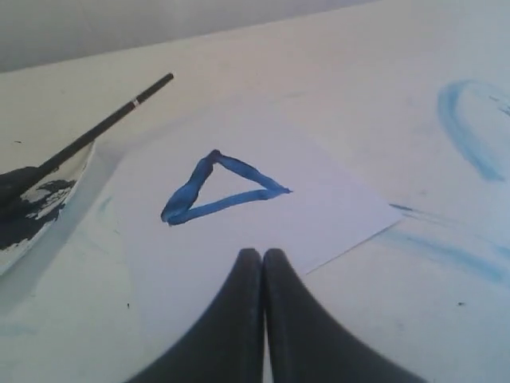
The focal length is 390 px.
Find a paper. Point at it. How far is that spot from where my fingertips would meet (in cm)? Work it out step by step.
Where the fingertips would meet: at (259, 284), depth ≈ 12.0 cm
Paper: at (311, 211), depth ≈ 34.7 cm
Forward = object depth − fingertip depth = 34.7 − 12.0 = 22.7 cm
Right of the fingertips ≈ 4.9 cm
Down from the fingertips ≈ -0.1 cm
Straight-line distance = √(forward² + right² + down²) = √(22.7² + 4.9² + (-0.1)²) = 23.2 cm
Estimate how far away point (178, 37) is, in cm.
81.5
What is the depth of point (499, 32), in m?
0.513
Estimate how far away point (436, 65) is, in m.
0.484
